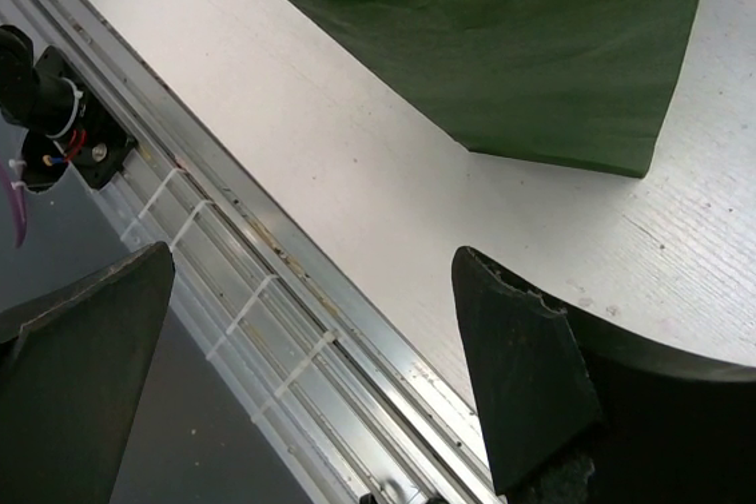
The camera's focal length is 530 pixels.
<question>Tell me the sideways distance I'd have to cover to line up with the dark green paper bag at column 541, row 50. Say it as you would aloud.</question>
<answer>Three inches to the right.</answer>
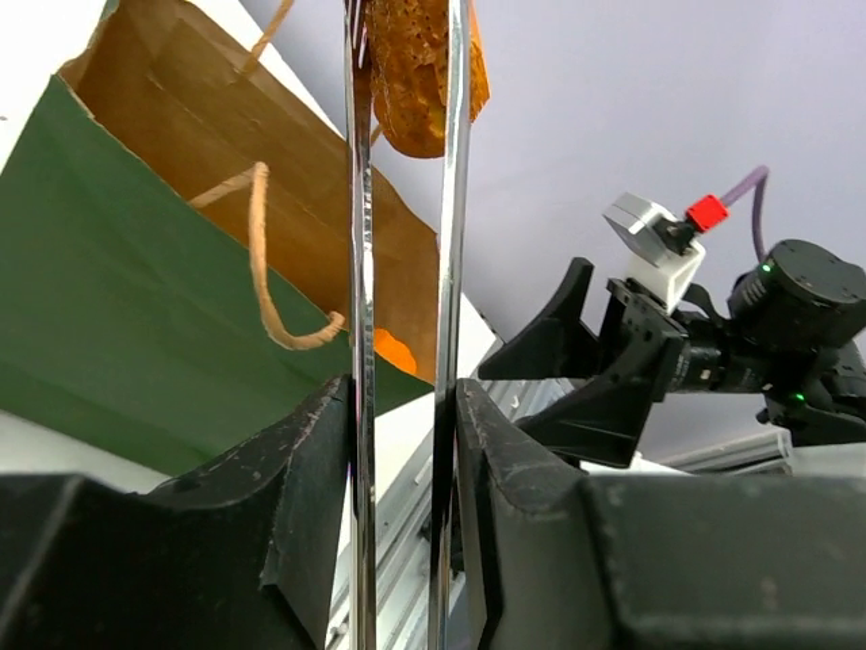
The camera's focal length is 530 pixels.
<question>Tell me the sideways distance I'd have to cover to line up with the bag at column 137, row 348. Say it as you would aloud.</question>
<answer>Six inches to the left.</answer>
